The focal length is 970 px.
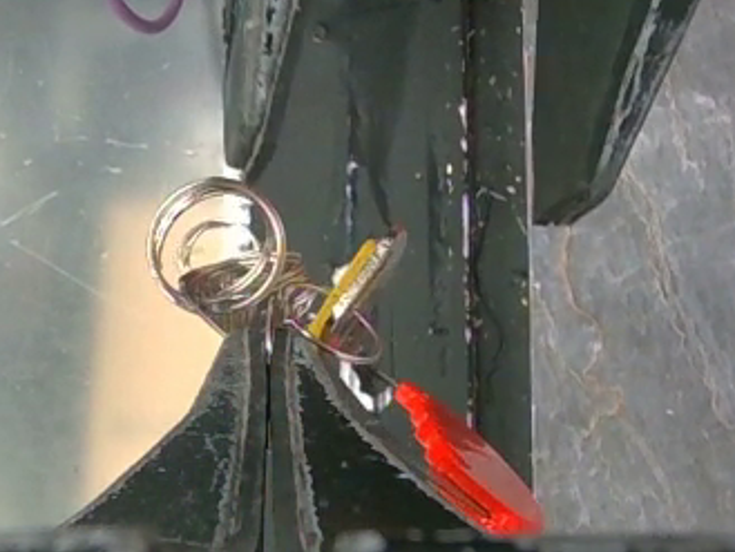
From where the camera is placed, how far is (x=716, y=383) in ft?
1.532

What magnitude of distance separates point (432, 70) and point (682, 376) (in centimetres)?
19.4

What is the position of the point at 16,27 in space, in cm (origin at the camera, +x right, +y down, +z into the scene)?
(-20.5, -14.5, 54.0)

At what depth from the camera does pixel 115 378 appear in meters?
0.513

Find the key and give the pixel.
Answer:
(354, 284)

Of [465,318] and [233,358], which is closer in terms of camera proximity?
[233,358]

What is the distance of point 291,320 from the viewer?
0.151m

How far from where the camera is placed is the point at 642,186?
0.479 metres

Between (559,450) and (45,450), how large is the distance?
10.64 inches

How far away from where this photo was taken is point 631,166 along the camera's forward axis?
481mm

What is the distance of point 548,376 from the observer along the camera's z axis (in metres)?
0.479

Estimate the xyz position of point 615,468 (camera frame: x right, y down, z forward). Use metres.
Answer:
(0.116, 0.090, 0.471)

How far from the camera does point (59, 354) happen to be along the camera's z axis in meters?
0.519

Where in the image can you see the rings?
(217, 246)

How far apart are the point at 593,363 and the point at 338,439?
392mm

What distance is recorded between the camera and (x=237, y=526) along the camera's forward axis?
0.078 metres

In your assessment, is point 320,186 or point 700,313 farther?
point 320,186

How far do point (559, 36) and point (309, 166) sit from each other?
370 millimetres

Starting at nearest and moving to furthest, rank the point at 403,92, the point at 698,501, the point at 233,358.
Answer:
the point at 233,358, the point at 698,501, the point at 403,92
